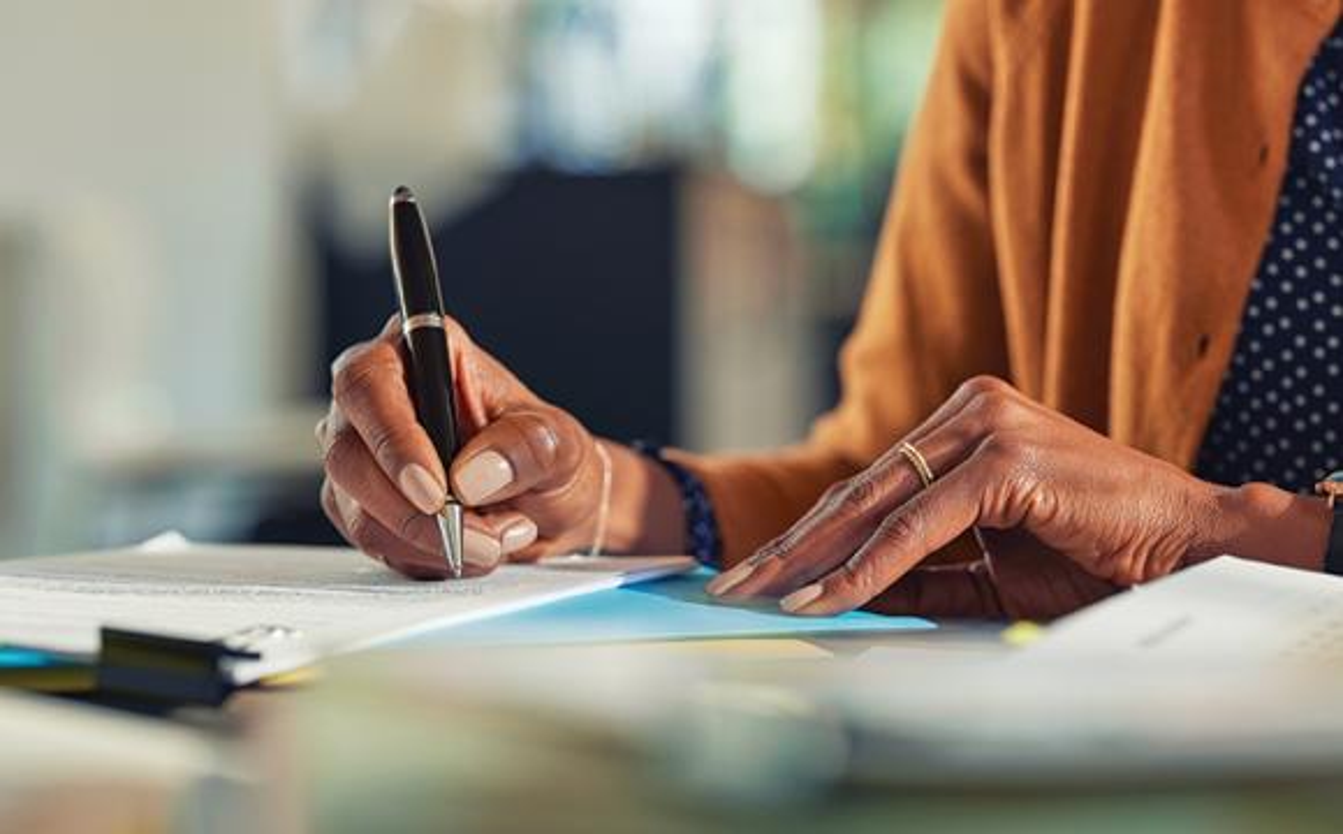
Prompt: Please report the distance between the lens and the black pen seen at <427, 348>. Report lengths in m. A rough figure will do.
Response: 1.0 m.

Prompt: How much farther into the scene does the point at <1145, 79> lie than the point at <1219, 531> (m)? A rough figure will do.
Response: 0.3 m.

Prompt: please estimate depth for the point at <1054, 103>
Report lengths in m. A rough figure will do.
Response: 1.3 m.

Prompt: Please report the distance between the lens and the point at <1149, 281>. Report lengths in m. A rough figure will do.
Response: 1.2 m.

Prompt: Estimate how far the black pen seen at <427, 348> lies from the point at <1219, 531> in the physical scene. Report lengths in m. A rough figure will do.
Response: 0.3 m.

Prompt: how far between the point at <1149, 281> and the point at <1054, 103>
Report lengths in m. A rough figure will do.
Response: 0.1 m.

